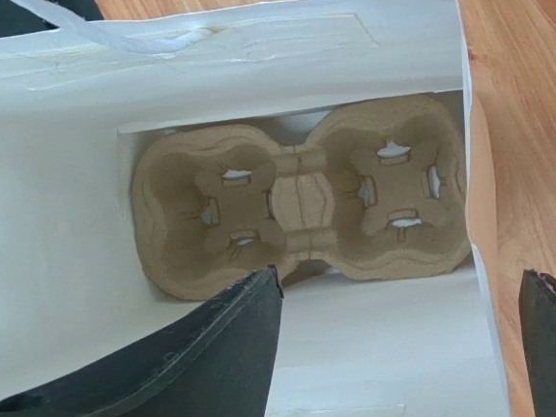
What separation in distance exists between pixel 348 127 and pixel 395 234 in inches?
2.82

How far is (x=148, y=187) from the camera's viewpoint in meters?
0.41

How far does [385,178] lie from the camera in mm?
380

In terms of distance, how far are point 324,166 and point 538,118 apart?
13.9 centimetres

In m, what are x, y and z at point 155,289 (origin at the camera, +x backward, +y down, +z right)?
(-0.436, 0.054, -0.079)

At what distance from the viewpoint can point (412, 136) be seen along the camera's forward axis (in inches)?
14.36

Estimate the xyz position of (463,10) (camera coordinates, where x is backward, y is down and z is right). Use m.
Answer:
(-0.383, -0.127, 0.118)

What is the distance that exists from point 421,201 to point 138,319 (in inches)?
7.64

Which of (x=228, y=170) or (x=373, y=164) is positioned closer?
(x=373, y=164)

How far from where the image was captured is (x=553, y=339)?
0.11 m

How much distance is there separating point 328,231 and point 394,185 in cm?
5.0

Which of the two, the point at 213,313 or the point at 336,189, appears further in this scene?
the point at 336,189

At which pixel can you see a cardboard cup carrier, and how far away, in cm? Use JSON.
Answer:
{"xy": [299, 207], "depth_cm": 39.4}

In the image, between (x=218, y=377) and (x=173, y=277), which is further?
(x=173, y=277)

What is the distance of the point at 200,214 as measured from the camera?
0.43 metres

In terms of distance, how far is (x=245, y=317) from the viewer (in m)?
0.12

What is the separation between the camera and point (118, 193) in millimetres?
408

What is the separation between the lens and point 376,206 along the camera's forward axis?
38.4 centimetres
